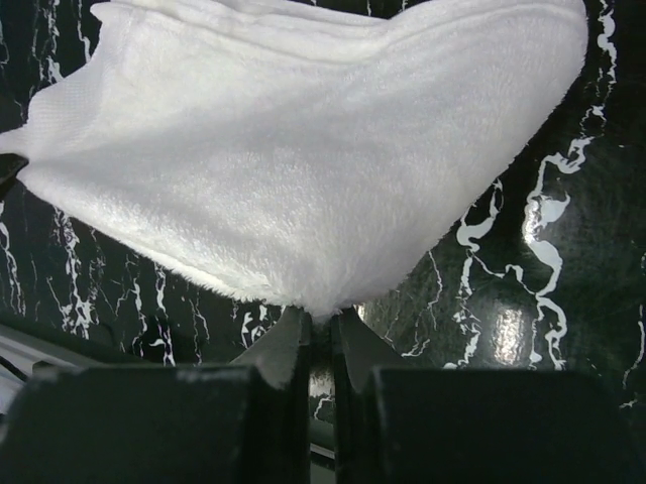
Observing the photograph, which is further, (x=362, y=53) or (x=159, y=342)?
(x=159, y=342)

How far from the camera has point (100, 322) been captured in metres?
0.448

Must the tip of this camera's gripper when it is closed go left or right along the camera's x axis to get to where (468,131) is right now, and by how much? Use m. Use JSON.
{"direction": "right", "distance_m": 0.066}

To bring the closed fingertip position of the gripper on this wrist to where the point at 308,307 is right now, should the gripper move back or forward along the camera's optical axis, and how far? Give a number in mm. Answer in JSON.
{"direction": "back", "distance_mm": 21}

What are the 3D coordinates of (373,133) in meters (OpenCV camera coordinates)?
(0.024, -0.057, 0.199)

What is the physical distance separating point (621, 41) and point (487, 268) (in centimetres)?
14.7

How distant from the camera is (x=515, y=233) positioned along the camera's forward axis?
252 millimetres

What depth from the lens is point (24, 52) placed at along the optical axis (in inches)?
16.62

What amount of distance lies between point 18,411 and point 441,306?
27.1 cm

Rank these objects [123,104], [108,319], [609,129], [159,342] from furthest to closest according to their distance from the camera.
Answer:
1. [108,319]
2. [159,342]
3. [123,104]
4. [609,129]

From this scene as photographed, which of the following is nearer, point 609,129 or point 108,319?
point 609,129

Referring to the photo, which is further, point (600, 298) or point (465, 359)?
point (465, 359)

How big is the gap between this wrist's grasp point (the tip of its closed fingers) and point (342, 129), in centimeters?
10.4

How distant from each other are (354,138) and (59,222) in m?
0.406

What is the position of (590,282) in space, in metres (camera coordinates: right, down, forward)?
(0.161, 0.022, 0.239)

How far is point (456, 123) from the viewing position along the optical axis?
0.181m

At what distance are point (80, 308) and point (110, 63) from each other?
0.282 meters

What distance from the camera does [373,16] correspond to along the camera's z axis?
0.264 metres

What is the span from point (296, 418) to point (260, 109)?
234 millimetres

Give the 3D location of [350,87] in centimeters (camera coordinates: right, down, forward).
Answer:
(1.4, -9.4, 23.3)

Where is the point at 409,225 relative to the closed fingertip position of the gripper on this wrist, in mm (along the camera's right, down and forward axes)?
(35, -28, 9)

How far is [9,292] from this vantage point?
520 mm

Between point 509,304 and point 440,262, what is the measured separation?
52mm

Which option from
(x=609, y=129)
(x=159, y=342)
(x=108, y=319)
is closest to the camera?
(x=609, y=129)

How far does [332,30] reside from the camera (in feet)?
0.837

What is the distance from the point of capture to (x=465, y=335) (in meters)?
0.277

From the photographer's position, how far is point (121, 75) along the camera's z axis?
0.331 meters
